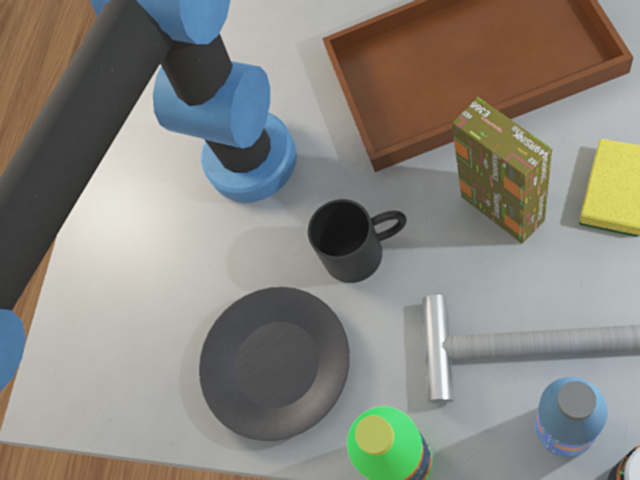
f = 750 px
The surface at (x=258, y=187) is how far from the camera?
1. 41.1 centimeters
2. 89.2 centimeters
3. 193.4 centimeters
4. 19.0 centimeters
2
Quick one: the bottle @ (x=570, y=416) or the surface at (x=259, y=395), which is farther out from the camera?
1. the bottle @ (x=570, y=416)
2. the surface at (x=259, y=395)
2
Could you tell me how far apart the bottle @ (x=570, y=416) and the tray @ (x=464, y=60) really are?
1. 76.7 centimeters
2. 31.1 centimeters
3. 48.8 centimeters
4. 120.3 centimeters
3
